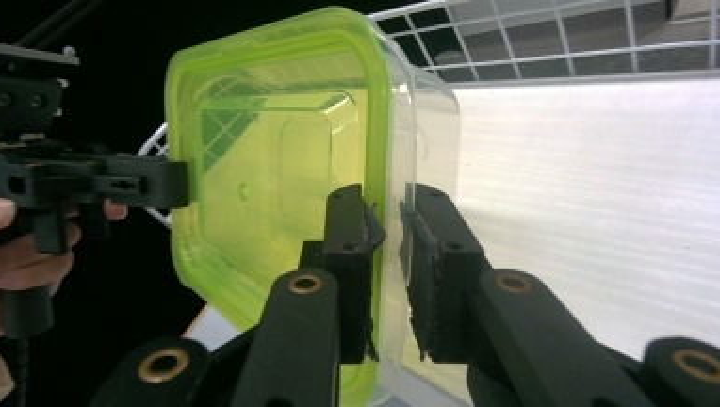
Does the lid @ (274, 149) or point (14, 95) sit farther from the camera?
point (14, 95)
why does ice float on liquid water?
Ice floats because water expands as it freezes, making it less dense than the liquid.
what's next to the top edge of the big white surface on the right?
A white wire grid runs along the top edge of the white surface.
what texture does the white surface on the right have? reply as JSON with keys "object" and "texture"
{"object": "white surface", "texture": "faint fine lines"}
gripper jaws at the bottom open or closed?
closed on the container's edge
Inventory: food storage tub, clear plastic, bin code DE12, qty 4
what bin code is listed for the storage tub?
DE12
